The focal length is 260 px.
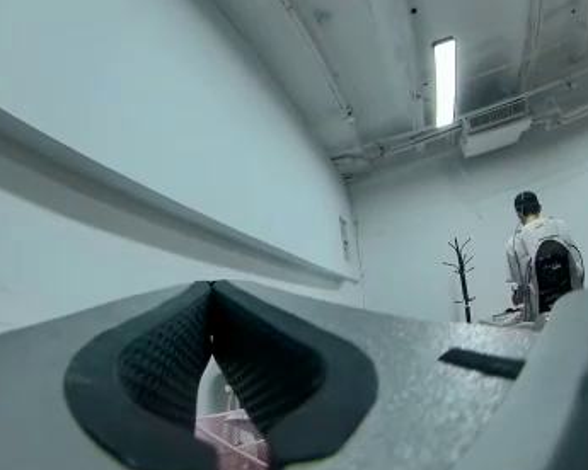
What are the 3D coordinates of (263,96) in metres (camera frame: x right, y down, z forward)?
(-0.201, -1.117, 1.894)

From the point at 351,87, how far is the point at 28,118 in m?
3.161

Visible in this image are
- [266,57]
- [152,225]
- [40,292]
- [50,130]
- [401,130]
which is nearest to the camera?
[50,130]

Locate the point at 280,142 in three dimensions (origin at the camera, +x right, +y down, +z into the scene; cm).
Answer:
(-8.8, -75.4, 205.3)

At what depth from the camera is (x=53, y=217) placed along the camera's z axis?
1.880ft

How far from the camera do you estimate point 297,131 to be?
2.565m

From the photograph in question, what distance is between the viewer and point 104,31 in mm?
573

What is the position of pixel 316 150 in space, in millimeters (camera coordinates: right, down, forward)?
(305, -1016, 3146)

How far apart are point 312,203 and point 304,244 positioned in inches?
22.02

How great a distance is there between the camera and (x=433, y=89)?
305.6 centimetres

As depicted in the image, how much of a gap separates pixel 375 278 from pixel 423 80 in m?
2.809

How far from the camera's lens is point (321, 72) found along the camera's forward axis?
229.3cm

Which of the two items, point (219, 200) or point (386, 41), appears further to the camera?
point (386, 41)

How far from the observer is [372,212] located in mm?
4401

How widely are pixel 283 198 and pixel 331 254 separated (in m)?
1.213

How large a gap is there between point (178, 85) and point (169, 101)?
4.87 inches

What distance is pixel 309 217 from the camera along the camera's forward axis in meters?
2.407

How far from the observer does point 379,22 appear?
6.591 ft

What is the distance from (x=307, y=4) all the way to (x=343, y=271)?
289.5 centimetres

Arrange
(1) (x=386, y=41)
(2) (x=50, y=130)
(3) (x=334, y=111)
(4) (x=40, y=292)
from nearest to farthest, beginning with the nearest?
(2) (x=50, y=130)
(4) (x=40, y=292)
(1) (x=386, y=41)
(3) (x=334, y=111)

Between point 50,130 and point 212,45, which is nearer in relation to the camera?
point 50,130

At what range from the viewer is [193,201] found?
1.010 meters

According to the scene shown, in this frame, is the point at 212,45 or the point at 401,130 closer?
the point at 212,45
